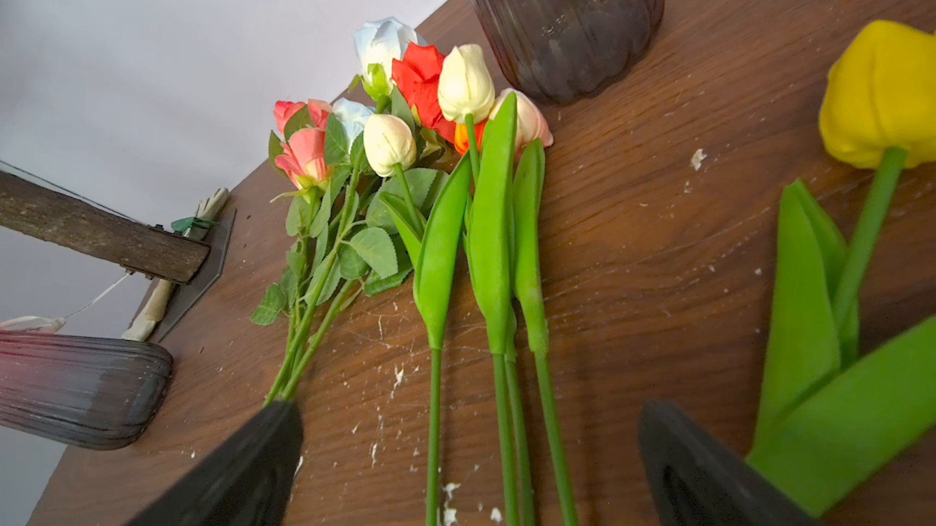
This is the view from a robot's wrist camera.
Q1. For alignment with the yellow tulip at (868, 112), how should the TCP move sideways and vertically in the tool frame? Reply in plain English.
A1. 12.5 cm right and 6.3 cm up, then it's aligned.

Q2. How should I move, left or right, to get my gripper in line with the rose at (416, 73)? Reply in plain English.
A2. Left, as far as I can tell.

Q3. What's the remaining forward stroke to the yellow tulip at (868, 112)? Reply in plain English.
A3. Roughly 5.6 cm ahead of the tips.

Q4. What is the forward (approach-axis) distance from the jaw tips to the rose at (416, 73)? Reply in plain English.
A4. Approx. 22.9 cm.

